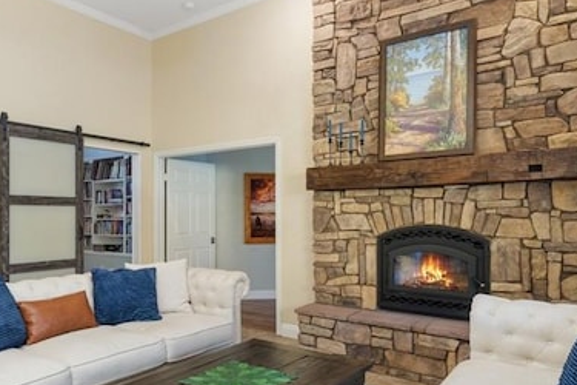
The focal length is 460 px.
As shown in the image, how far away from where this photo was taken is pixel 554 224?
3.52 m

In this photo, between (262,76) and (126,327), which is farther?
(262,76)

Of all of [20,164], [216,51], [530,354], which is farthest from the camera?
[216,51]

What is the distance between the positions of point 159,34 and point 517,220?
184 inches

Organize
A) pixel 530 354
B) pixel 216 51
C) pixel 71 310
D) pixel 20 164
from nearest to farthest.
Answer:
pixel 530 354, pixel 71 310, pixel 20 164, pixel 216 51

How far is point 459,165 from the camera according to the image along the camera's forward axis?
378 centimetres

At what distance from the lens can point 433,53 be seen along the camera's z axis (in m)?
4.01

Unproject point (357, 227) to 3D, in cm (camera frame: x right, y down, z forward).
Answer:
(62, 32, 433)

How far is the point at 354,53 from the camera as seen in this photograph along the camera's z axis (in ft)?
14.4

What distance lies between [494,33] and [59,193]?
4.42 metres

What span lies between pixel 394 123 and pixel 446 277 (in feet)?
4.54

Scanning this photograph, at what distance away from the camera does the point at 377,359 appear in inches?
149

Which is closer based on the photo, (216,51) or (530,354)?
(530,354)

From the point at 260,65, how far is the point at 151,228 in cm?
250

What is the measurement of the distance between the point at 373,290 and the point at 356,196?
86cm

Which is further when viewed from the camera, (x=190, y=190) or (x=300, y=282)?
(x=190, y=190)

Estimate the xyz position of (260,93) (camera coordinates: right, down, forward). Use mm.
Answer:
(-324, -1091, 5039)

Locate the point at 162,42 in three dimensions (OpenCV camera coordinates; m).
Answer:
(-1.67, -1.97, 5.88)

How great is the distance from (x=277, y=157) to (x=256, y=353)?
2571mm

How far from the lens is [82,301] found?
3.05m

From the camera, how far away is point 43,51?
4.63 m

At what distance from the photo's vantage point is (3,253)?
4199mm

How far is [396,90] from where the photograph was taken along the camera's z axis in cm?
418
